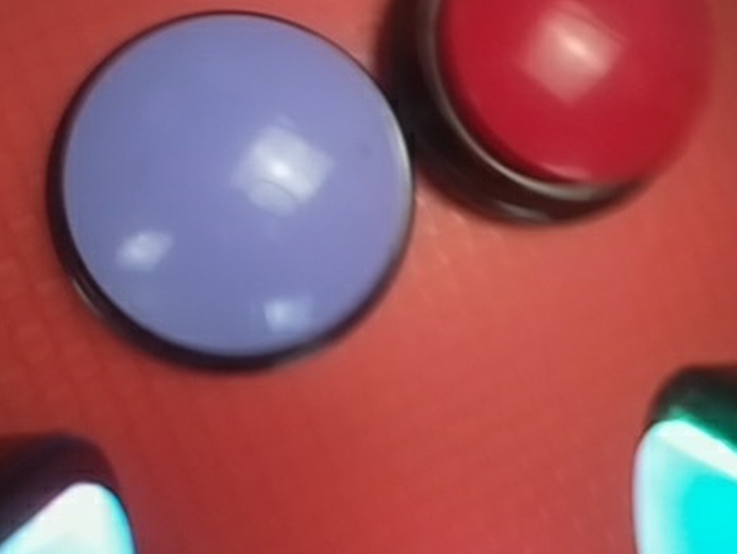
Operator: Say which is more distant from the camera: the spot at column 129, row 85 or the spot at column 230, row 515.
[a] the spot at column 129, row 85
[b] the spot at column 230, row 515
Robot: b
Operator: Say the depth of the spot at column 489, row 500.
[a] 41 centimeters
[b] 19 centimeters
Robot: b
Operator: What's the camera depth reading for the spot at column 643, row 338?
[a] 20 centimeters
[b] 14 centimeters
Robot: a
